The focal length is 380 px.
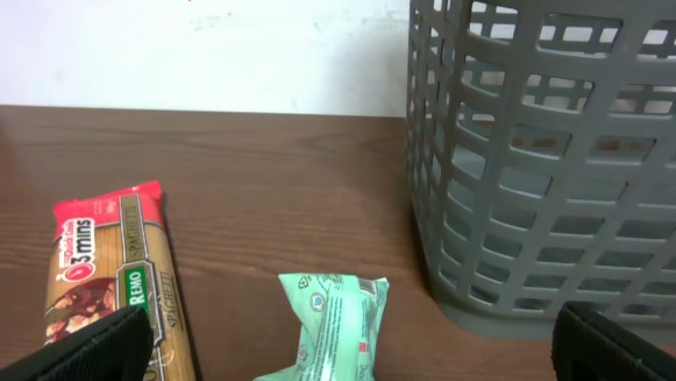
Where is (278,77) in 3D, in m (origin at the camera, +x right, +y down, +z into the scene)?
(-0.091, -0.172, 0.578)

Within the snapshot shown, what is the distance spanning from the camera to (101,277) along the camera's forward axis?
0.265 meters

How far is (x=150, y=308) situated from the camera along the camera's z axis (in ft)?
0.819

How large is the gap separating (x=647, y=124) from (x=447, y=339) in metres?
0.185

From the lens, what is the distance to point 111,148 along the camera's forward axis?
0.489 m

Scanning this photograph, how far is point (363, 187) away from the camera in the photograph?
1.435 ft

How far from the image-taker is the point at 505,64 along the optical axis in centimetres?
15.6

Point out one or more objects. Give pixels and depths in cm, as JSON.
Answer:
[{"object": "green packet", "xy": [327, 333], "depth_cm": 22.1}]

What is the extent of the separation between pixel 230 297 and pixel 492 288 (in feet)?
0.632

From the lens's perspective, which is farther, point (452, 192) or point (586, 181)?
point (452, 192)

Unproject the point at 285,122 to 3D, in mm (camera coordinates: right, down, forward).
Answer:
(-80, -103, 576)

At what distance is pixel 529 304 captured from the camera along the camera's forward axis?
242mm

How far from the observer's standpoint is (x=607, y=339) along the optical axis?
0.073 m

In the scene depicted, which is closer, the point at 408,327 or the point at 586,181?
the point at 586,181

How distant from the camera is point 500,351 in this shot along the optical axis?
0.875ft

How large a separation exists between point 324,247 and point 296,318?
0.082 meters

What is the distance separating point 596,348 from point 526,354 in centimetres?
22.3

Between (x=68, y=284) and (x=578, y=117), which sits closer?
(x=578, y=117)
